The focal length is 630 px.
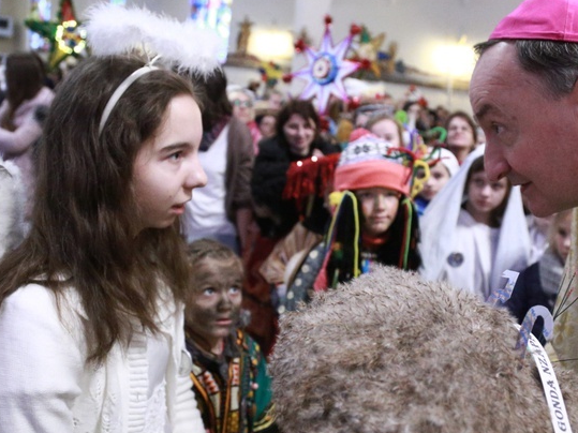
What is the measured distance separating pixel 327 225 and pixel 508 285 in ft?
8.84

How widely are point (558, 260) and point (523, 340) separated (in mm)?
2415

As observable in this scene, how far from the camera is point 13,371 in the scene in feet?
4.30

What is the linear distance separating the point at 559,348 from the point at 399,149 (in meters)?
1.93

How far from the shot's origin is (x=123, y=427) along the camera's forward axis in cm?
154

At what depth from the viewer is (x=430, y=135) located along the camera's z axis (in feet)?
28.0

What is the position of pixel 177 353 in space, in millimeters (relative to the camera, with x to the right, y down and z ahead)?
(-315, 387, 1793)

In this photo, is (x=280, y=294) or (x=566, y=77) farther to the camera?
(x=280, y=294)

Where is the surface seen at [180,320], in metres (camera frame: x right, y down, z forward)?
(-0.31, 0.30, 1.82)

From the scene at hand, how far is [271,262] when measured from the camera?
3899mm

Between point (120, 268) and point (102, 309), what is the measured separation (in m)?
0.14

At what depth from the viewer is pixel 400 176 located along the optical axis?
329 centimetres

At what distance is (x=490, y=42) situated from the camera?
1.36 m

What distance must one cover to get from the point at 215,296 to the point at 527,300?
144 cm

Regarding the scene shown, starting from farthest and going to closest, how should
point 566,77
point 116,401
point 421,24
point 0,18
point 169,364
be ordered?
1. point 421,24
2. point 0,18
3. point 169,364
4. point 116,401
5. point 566,77

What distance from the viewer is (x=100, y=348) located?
1441 millimetres

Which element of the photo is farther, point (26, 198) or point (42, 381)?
point (26, 198)

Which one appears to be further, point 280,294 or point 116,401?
point 280,294

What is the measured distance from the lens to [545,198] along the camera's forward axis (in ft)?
4.25

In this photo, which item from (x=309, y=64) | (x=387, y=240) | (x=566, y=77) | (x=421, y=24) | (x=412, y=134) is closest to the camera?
(x=566, y=77)

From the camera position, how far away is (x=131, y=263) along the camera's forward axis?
1.63 meters

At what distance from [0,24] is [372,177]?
12042 mm

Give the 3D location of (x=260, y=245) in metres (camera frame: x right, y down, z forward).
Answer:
(-0.19, 0.20, 4.21)
